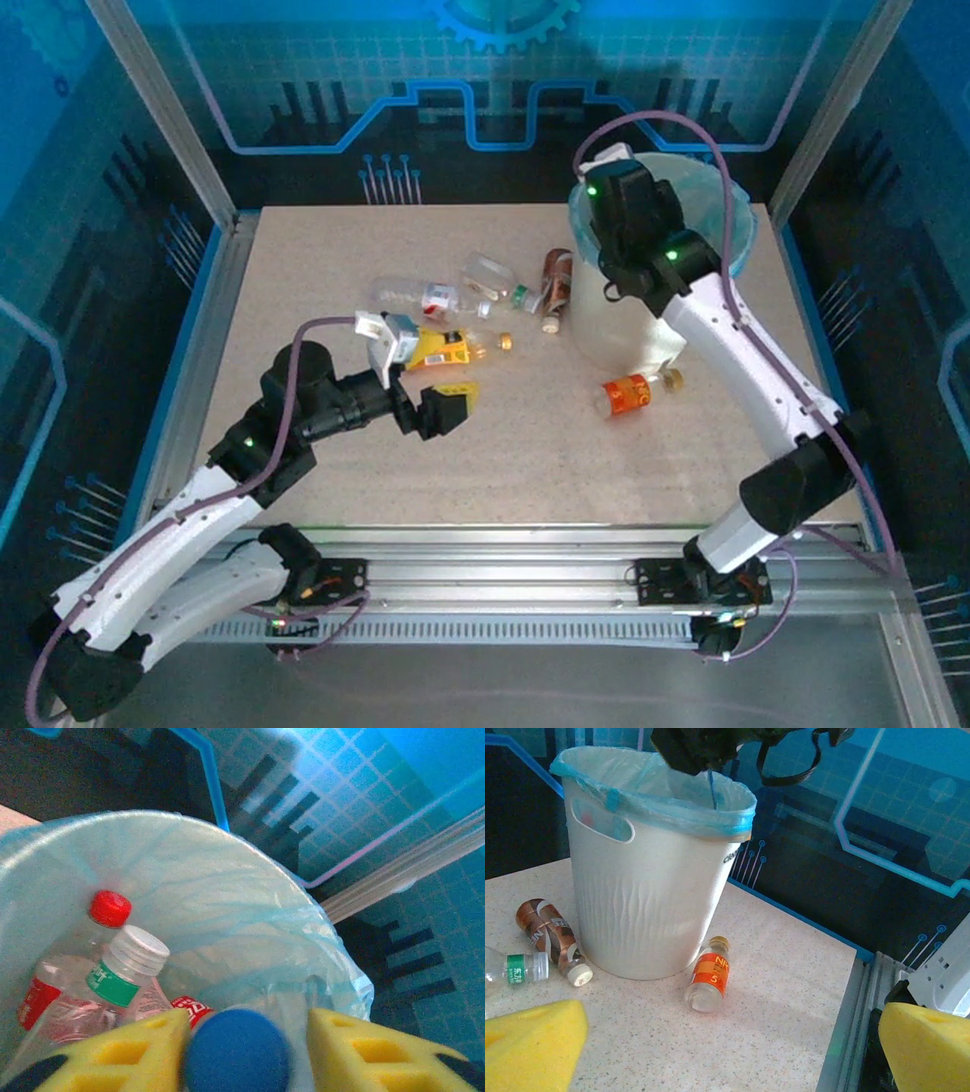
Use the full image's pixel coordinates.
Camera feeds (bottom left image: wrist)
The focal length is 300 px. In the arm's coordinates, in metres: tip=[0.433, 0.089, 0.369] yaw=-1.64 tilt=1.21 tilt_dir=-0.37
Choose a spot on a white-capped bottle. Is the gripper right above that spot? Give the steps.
White-capped bottle: at (134, 950)
Where the gripper would land: (248, 1023)
Offset right in the picture ≈ -0.010 m
Offset up in the picture ≈ 0.072 m
Picture right, in the arm's axes = (cos(yaw), sin(yaw)) = (cos(-1.64), sin(-1.64)) = (-0.069, -0.998)
Picture up, in the arm's axes = (-sin(yaw), cos(yaw)) = (0.998, -0.069)
Move = offset right × picture right + offset up × picture up = -0.010 × (-0.069, -0.998) + 0.072 × (0.998, -0.069) = (0.073, 0.005) m
Target = tip + move = (0.433, 0.089) + (0.073, 0.005) = (0.506, 0.094) m
Length of the move = √(0.073² + 0.005²) = 0.073 m
Lined up (within 0.02 m)? 0.073 ≥ 0.02, so no
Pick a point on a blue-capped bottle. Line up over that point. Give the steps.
Blue-capped bottle: at (236, 1054)
Where the gripper would land: (248, 1023)
Offset right in the picture ≈ -0.009 m
Offset up in the picture ≈ -0.012 m
Picture right, in the arm's axes = (cos(yaw), sin(yaw)) = (cos(-1.64), sin(-1.64)) = (-0.069, -0.998)
Picture up, in the arm's axes = (-sin(yaw), cos(yaw)) = (0.998, -0.069)
Move = offset right × picture right + offset up × picture up = -0.009 × (-0.069, -0.998) + (-0.012) × (0.998, -0.069) = (-0.011, 0.010) m
Target = tip + move = (0.433, 0.089) + (-0.011, 0.010) = (0.422, 0.099) m
Length of the move = √((-0.011)² + 0.010²) = 0.015 m
Lined up before the move (within 0.02 m)? 0.015 < 0.02, so yes
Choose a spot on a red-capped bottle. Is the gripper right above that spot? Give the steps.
Red-capped bottle: at (111, 909)
Where the gripper would land: (248, 1023)
Offset right in the picture ≈ -0.029 m
Offset up in the picture ≈ 0.114 m
Picture right, in the arm's axes = (cos(yaw), sin(yaw)) = (cos(-1.64), sin(-1.64)) = (-0.069, -0.998)
Picture up, in the arm's axes = (-sin(yaw), cos(yaw)) = (0.998, -0.069)
Move = offset right × picture right + offset up × picture up = -0.029 × (-0.069, -0.998) + 0.114 × (0.998, -0.069) = (0.116, 0.021) m
Target = tip + move = (0.433, 0.089) + (0.116, 0.021) = (0.549, 0.110) m
Length of the move = √(0.116² + 0.021²) = 0.118 m
Lined up (within 0.02 m)? 0.118 ≥ 0.02, so no
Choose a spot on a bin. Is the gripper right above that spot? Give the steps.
Bin: at (251, 903)
Where the gripper would land: (248, 1023)
Offset right in the picture ≈ 0.081 m
Offset up in the picture ≈ 0.148 m
Picture right, in the arm's axes = (cos(yaw), sin(yaw)) = (cos(-1.64), sin(-1.64)) = (-0.069, -0.998)
Picture up, in the arm's axes = (-sin(yaw), cos(yaw)) = (0.998, -0.069)
Move = offset right × picture right + offset up × picture up = 0.081 × (-0.069, -0.998) + 0.148 × (0.998, -0.069) = (0.142, -0.091) m
Target = tip + move = (0.433, 0.089) + (0.142, -0.091) = (0.575, -0.002) m
Length of the move = √(0.142² + (-0.091)²) = 0.169 m
Lined up (within 0.02 m)? 0.169 ≥ 0.02, so no
